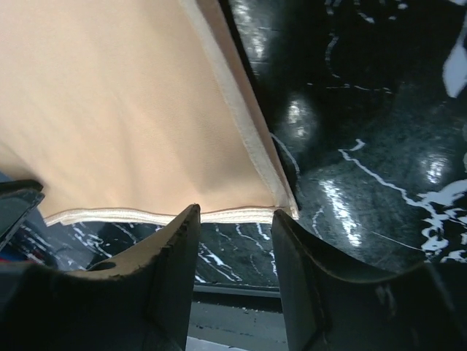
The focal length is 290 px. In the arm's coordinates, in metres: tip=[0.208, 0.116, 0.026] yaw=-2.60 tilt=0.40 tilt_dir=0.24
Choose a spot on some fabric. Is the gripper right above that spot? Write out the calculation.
Fabric: pixel (130, 112)
Going straight down, the gripper lands at: (245, 190)
Error right in the picture ≈ -0.063 m
Error up in the picture ≈ 0.039 m
Picture right, in the arm's axes = (cos(yaw), sin(yaw)) = (cos(-2.60), sin(-2.60)) = (-0.857, -0.516)
Picture up, in the arm's axes = (-sin(yaw), cos(yaw)) = (0.516, -0.857)
Move = error right · picture right + error up · picture up = -0.063 · (-0.857, -0.516) + 0.039 · (0.516, -0.857) = (0.074, -0.001) m
Target = tip + move = (0.208, 0.116) + (0.074, -0.001) = (0.282, 0.115) m
Length of the move = √(0.074² + (-0.001)²) = 0.074 m
Lined up (within 0.02 m)? 0.074 ≥ 0.02, so no
